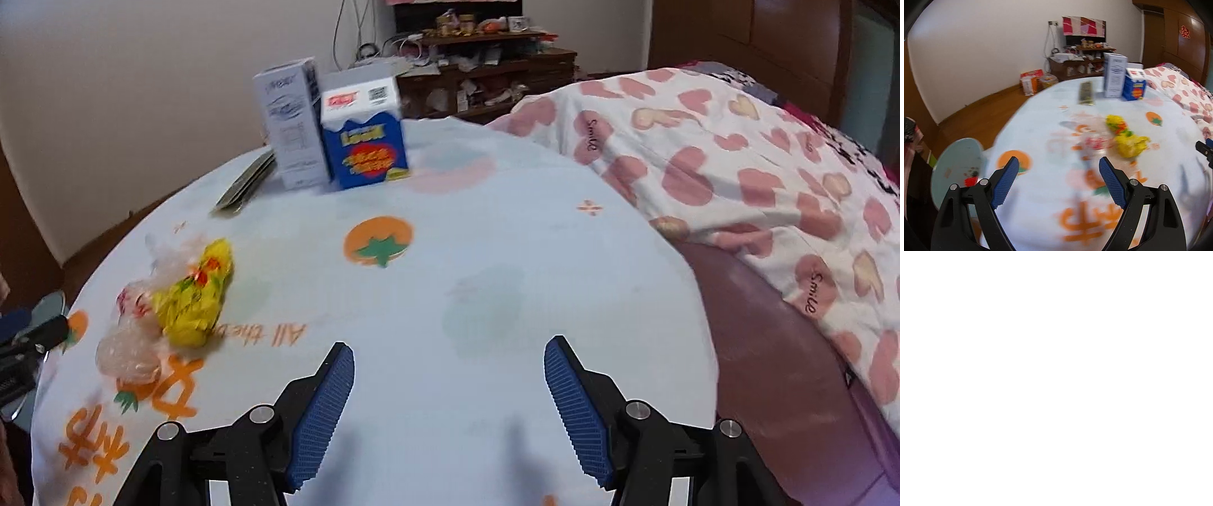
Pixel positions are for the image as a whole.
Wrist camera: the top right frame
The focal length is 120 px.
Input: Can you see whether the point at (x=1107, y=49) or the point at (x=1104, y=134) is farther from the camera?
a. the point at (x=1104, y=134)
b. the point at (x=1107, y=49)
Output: b.
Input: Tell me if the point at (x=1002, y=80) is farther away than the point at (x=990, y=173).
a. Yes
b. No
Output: a.
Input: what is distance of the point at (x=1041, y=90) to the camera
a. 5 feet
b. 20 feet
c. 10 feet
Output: a.
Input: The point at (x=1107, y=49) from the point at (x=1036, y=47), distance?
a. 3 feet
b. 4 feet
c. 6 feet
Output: b.
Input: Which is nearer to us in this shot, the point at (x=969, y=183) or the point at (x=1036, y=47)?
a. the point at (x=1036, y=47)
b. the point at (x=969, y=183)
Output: b.
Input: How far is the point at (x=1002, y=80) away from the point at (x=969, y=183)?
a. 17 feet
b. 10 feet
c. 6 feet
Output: c.
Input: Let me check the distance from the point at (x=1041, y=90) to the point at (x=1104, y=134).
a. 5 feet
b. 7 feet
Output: a.
